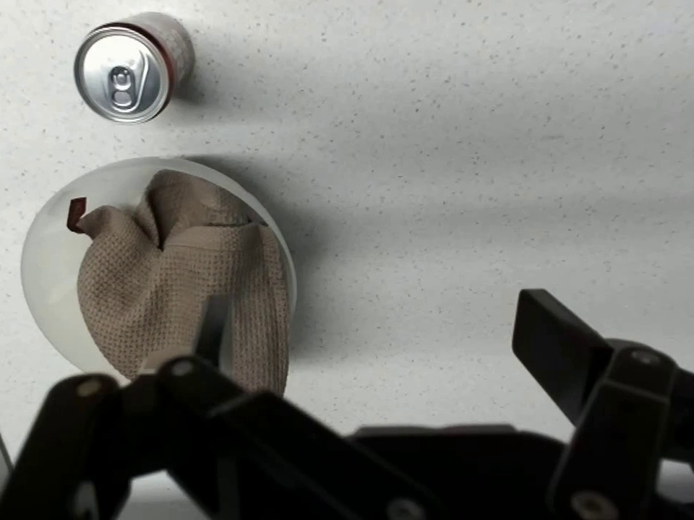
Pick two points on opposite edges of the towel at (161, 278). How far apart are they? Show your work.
Physical span ≈ 16.3 cm
Edge pixels: (78, 275), (287, 285)
Span in pixels = √((287 - 78)² + (285 - 275)²) = 209 px
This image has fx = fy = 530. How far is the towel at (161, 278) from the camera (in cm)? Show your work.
Depth = focal length · physical span / span in pixels = 530 · 16.3 / 209 = 41.3 cm
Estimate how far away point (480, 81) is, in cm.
40.3
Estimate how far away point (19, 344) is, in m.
0.515
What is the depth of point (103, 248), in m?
0.412
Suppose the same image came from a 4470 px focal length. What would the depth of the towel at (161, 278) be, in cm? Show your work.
Depth = focal length · physical span / span in pixels = 4470 · 16.3 / 209 = 348.6 cm
